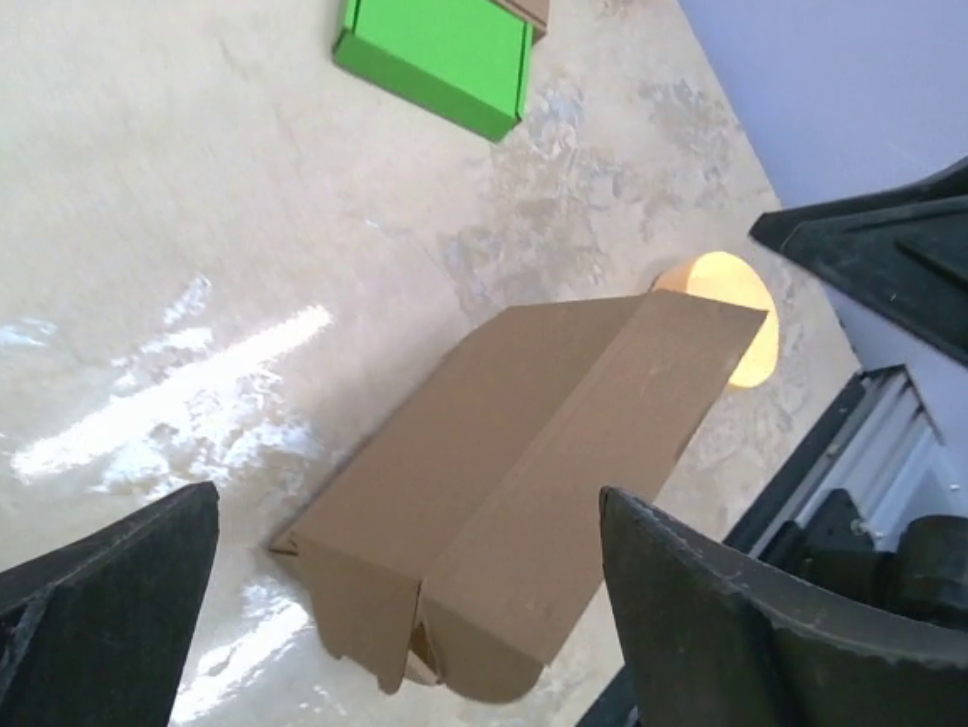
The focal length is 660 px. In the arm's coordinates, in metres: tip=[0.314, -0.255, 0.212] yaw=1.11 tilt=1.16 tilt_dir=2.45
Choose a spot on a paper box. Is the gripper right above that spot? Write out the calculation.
Paper box: at (537, 9)
Going straight down, the gripper lands at: (229, 533)
Gap right in the picture ≈ 0.174 m
Gap up in the picture ≈ 0.368 m
Picture right, in the arm's axes = (cos(yaw), sin(yaw)) = (cos(1.11), sin(1.11)) = (0.445, 0.896)
Picture up, in the arm's axes = (-sin(yaw), cos(yaw)) = (-0.896, 0.445)
Move = gap right × picture right + gap up × picture up = 0.174 × (0.445, 0.896) + 0.368 × (-0.896, 0.445) = (-0.252, 0.320) m
Goal = tip + move = (0.314, -0.255) + (-0.252, 0.320) = (0.062, 0.065) m
Length of the move = √((-0.252)² + 0.320²) = 0.407 m
Lined up (within 0.02 m)? 0.407 ≥ 0.02, so no
